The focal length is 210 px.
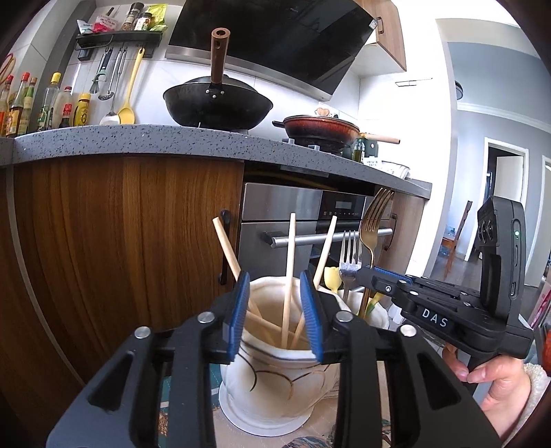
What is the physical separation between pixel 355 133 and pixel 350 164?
1.215 ft

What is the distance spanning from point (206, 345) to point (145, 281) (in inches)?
13.46

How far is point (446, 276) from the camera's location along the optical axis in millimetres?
1740

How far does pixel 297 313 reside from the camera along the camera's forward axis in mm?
154

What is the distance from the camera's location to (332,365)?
11.4 cm

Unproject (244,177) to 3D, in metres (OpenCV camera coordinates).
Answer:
(-0.054, -0.094, 0.400)

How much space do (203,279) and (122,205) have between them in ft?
0.685

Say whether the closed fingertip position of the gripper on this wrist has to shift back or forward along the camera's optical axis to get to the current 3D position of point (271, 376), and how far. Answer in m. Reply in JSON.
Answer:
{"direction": "back", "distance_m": 0.028}

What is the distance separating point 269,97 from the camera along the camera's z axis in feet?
2.987

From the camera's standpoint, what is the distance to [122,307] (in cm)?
31.5

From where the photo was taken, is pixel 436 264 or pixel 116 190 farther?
pixel 436 264

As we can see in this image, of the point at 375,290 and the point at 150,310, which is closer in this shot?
the point at 375,290

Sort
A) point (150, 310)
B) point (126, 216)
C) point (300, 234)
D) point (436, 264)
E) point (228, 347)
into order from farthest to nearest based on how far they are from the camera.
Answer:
point (436, 264)
point (300, 234)
point (150, 310)
point (126, 216)
point (228, 347)

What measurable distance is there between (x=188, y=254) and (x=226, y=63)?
0.840 metres

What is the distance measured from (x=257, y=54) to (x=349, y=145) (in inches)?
23.09

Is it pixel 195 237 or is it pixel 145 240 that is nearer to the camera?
pixel 145 240

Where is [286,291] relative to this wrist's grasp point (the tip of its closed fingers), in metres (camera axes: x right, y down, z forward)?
(0.010, 0.015, 0.028)

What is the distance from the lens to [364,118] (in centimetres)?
120.1

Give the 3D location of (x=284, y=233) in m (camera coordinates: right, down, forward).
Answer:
(0.027, 0.017, 0.469)

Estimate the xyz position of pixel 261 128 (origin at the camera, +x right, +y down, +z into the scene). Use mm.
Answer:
(-52, -471, 943)

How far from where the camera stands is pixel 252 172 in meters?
0.414

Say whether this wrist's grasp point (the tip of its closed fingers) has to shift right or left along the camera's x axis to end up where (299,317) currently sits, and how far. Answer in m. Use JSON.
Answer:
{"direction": "right", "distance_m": 0.021}

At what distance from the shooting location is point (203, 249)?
378 millimetres

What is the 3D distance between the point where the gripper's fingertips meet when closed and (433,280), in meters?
0.170

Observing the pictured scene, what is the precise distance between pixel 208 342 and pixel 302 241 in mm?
385

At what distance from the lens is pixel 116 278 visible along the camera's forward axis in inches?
11.76

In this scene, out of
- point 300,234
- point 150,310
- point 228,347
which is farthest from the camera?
point 300,234
